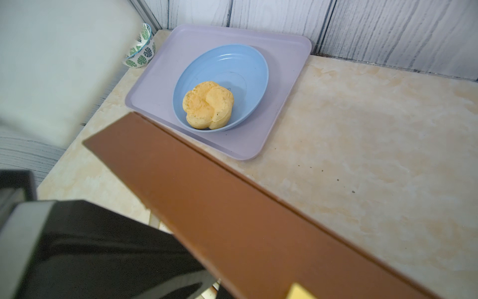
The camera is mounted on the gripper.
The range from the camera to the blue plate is 350 mm.
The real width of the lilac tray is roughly 261 mm.
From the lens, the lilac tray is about 332 mm away.
